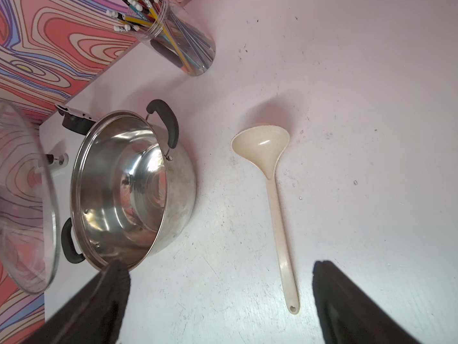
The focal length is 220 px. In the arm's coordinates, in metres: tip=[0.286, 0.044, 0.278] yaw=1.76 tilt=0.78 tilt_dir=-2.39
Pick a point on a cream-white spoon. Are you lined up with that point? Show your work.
Cream-white spoon: at (277, 211)
Going straight down, the gripper lands at: (308, 214)
Error right in the image: about -0.047 m
Error up in the image: about 0.003 m
Image right, in the arm's axes = (cos(yaw), sin(yaw)) = (cos(1.76), sin(1.76)) = (-0.188, 0.982)
Image up, in the arm's axes = (-sin(yaw), cos(yaw)) = (-0.982, -0.188)
Move = error right * image right + error up * image up = -0.047 * (-0.188, 0.982) + 0.003 * (-0.982, -0.188) = (0.006, -0.047) m
Goal = tip + move = (0.286, 0.044) + (0.006, -0.047) = (0.292, -0.003) m
Distance to move = sqrt(0.006^2 + (-0.047)^2) = 0.047 m
Lined up (within 0.02 m)? 0.047 >= 0.02, so no
